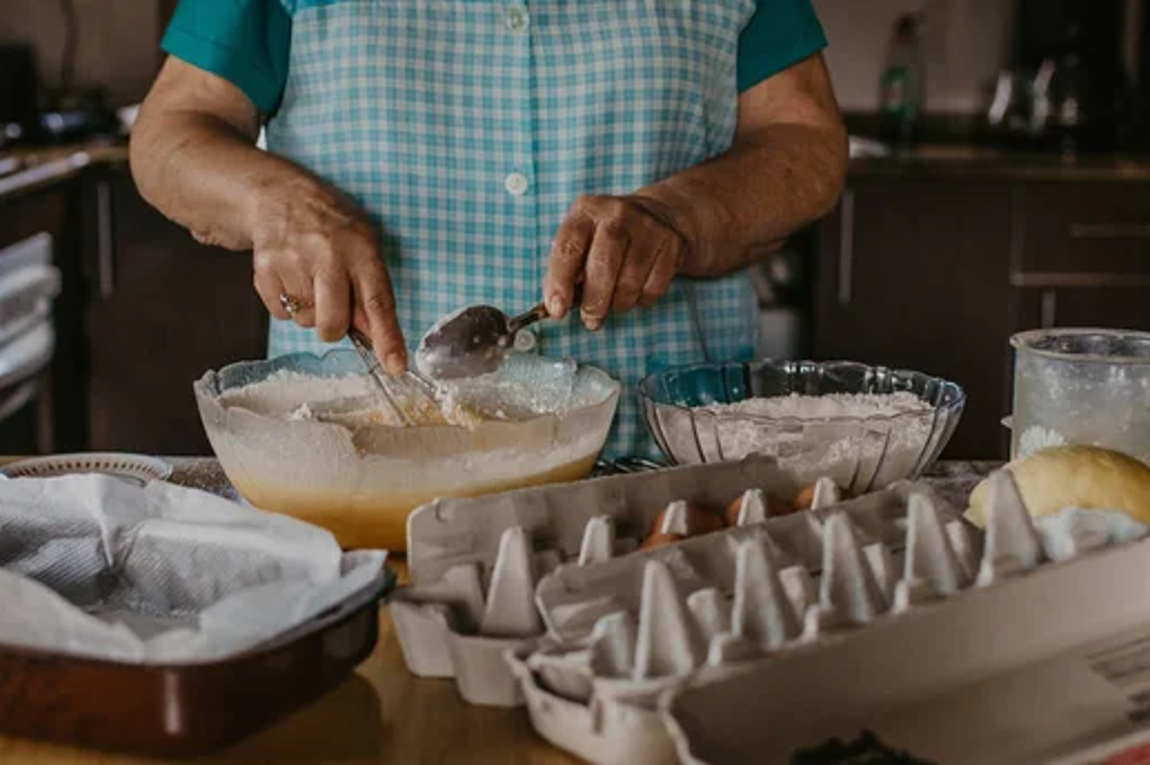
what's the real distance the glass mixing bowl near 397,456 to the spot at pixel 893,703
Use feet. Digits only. 1.2
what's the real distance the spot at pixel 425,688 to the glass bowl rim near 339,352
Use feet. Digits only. 1.3
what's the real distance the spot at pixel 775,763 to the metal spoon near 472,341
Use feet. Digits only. 1.5
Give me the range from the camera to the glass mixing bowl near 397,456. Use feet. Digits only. 5.0
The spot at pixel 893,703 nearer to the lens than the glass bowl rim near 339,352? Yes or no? Yes
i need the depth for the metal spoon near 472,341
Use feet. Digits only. 5.3
